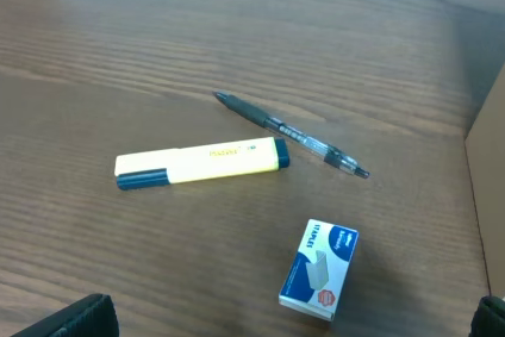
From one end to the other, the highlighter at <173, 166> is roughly 11.6 centimetres.
